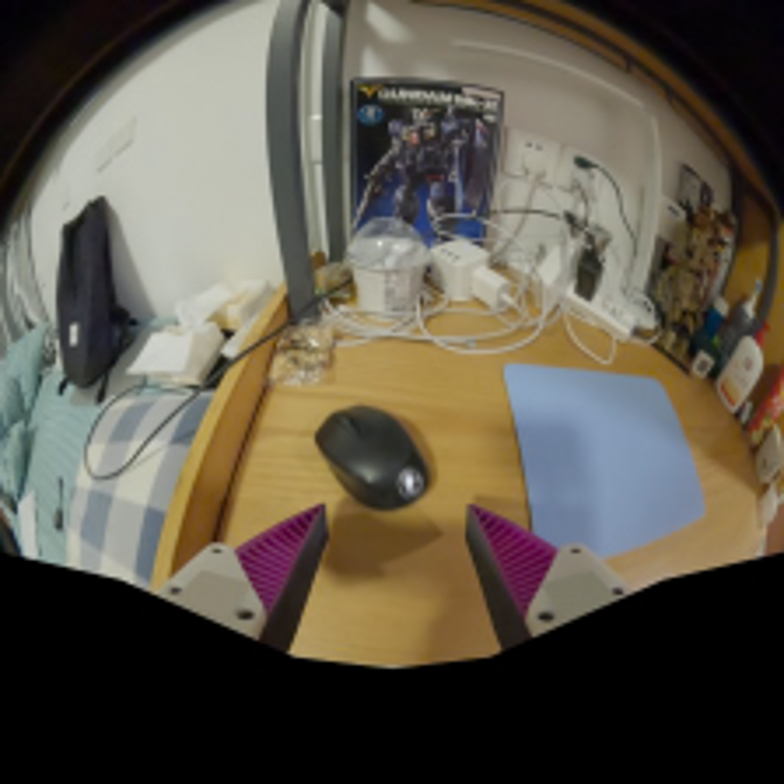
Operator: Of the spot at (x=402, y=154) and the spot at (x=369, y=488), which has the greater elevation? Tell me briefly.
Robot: It's the spot at (x=402, y=154).
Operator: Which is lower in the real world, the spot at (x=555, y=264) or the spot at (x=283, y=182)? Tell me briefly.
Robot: The spot at (x=555, y=264) is lower.
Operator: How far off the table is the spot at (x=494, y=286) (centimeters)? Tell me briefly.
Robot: It's 4.1 centimetres up.
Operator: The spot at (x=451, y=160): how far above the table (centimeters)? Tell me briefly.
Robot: It's 18.1 centimetres up.
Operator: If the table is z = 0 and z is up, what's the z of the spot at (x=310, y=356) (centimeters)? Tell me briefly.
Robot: It's 1.6 centimetres up.
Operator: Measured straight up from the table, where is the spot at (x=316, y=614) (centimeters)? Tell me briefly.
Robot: Its height is 0.0 centimetres.
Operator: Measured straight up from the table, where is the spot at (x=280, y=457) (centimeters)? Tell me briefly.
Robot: Its height is 0.0 centimetres.
